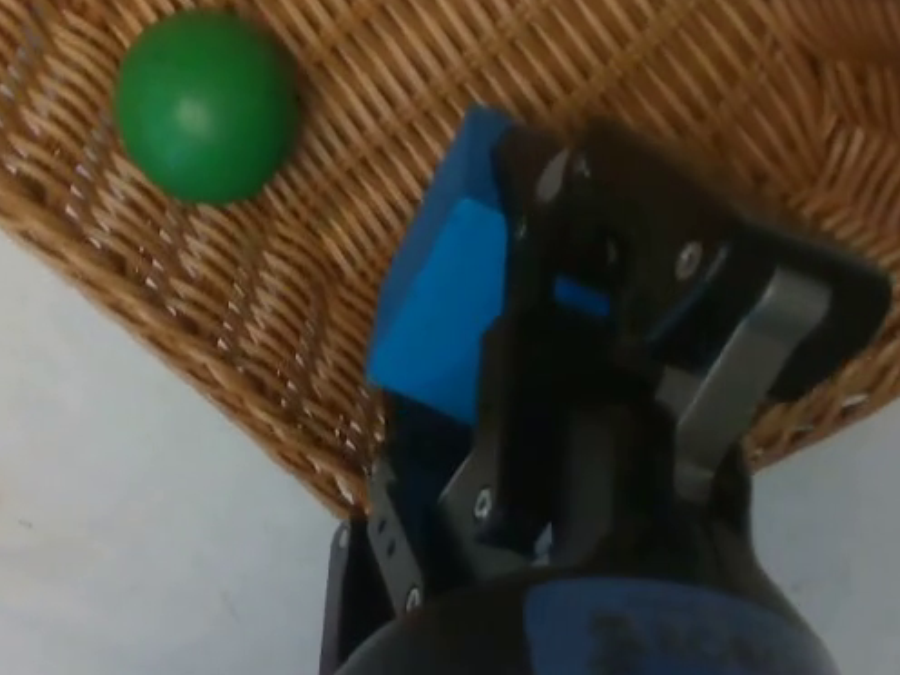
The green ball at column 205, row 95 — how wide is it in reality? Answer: About 4cm.
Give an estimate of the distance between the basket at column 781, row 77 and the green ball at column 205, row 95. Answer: About 14cm.
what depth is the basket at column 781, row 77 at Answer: About 27cm.
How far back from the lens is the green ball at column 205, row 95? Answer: About 25cm.
